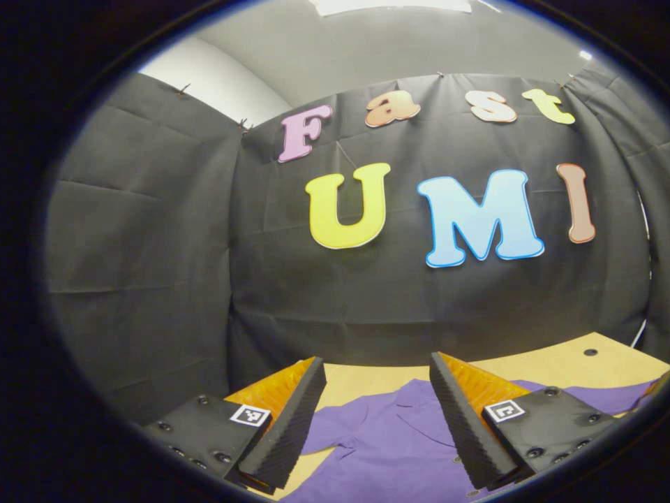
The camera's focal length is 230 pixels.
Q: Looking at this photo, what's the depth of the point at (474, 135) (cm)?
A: 22.3 cm
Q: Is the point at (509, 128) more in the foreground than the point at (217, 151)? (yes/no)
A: yes
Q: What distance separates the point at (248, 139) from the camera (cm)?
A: 42.8 cm
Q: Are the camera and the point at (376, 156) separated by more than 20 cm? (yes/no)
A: yes
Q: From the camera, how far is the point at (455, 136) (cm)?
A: 23.7 cm
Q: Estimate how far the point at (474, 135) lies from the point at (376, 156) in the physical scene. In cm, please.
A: 14.8 cm
